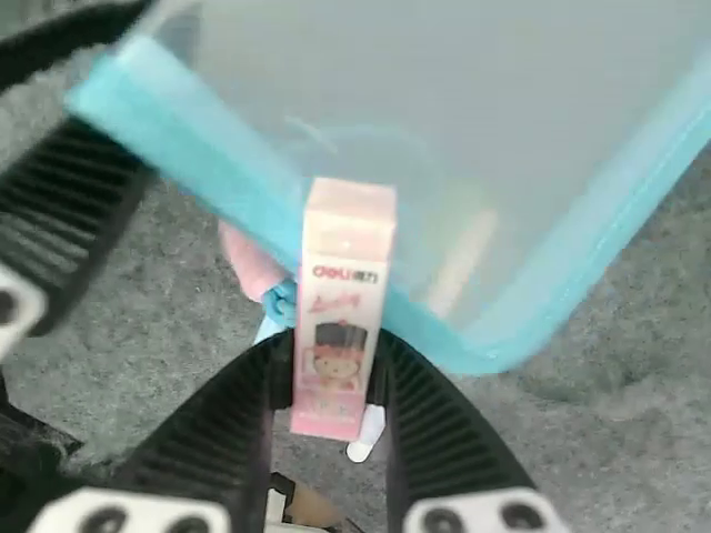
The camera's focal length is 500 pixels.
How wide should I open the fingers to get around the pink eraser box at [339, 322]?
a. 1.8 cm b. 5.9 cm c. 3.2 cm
a. 1.8 cm

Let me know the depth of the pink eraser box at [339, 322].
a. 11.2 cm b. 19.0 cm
a. 11.2 cm

